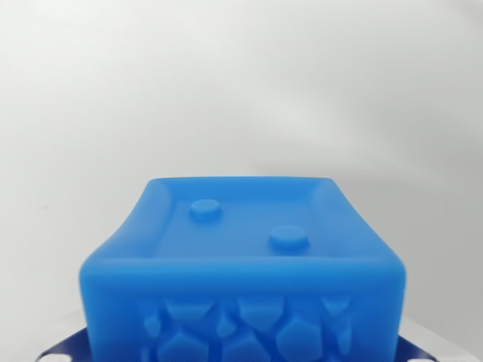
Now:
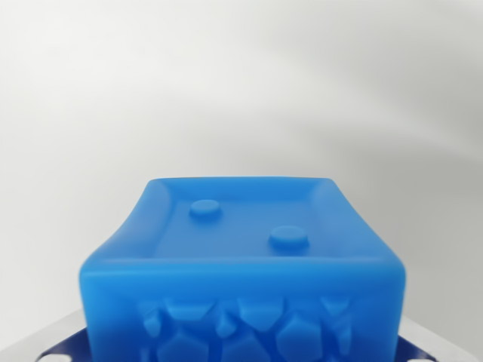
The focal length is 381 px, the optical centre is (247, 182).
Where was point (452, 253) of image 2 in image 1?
hidden
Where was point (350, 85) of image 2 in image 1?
[47, 24]
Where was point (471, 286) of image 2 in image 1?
hidden
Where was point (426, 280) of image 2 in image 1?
hidden
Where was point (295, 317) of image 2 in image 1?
moved
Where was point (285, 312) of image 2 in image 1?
moved
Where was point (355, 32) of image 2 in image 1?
out of view
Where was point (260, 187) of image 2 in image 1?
moved
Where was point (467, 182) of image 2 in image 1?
hidden
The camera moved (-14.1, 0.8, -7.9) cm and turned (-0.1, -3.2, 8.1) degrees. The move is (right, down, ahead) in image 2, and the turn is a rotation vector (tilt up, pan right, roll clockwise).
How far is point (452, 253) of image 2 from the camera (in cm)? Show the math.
Same point in image 1: hidden, so can't triangulate
Estimated depth ≈ 26.6 cm
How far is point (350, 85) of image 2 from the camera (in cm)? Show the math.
Same point in image 1: (47, 24)
Lens distortion: small
Without the rotation = (47, 24) rotated by (0.1, 3.2, -8.1) degrees = (54, 55)
Parallax in x = 54 - 350 = -296 px
Pixels from centre = 54 - 247 = -193 px
Depth = (focal length × move right - pixels from centre × move ahead) / parallax = (381 × (-14.1) - (-193) × (-7.9)) / (-296) = (-5372.1 - 1524.7) / (-296) = -6896.8 / (-296) = 23.3 cm
